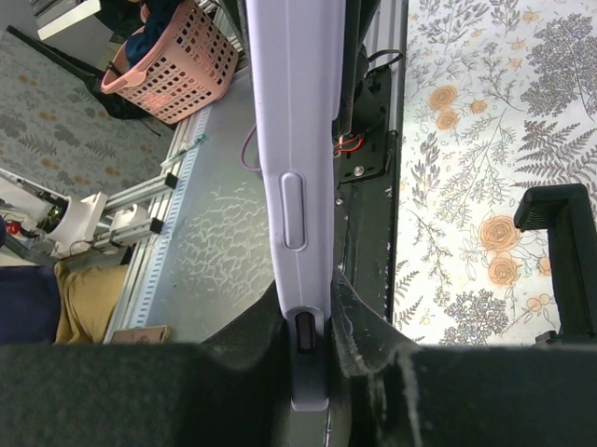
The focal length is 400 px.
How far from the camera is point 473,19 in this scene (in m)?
0.554

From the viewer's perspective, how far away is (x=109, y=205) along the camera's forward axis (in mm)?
995

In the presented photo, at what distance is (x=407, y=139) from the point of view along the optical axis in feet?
1.749

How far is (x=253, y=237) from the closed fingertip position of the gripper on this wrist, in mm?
494

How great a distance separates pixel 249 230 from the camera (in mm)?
651

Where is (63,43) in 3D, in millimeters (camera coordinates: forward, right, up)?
(2077, -1182, 912)

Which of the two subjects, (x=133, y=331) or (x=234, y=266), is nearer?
(x=234, y=266)

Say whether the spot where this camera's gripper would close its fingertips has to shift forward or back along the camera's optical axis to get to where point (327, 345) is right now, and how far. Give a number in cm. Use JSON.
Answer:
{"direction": "back", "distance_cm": 5.0}

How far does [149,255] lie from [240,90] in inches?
15.54

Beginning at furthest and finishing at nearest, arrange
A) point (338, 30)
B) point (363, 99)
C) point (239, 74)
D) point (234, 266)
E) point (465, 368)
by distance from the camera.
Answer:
1. point (239, 74)
2. point (234, 266)
3. point (363, 99)
4. point (338, 30)
5. point (465, 368)

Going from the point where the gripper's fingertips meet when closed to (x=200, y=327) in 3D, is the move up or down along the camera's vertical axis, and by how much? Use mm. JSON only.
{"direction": "down", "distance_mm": 139}

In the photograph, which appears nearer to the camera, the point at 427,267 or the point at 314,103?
the point at 314,103

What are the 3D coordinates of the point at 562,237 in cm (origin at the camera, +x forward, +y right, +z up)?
(17.1, 11.6, -0.6)

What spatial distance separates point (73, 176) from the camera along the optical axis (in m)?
1.973

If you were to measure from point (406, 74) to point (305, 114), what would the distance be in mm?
584

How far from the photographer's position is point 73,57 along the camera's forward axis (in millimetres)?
2134

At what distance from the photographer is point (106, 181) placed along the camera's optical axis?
2.089 metres

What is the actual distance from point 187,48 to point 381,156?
1.687ft

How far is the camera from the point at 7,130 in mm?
1807

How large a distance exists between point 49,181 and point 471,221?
197.9 cm

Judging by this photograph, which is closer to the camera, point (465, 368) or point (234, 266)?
point (465, 368)

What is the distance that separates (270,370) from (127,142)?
2417mm

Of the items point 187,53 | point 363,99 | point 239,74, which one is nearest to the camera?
point 363,99

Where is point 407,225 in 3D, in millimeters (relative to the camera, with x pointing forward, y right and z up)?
(475, 130, -3)

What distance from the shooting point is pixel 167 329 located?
2.152ft

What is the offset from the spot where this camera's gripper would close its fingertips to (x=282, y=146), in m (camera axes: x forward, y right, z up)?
(-0.082, -0.008, 0.033)

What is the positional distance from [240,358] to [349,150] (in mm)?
530
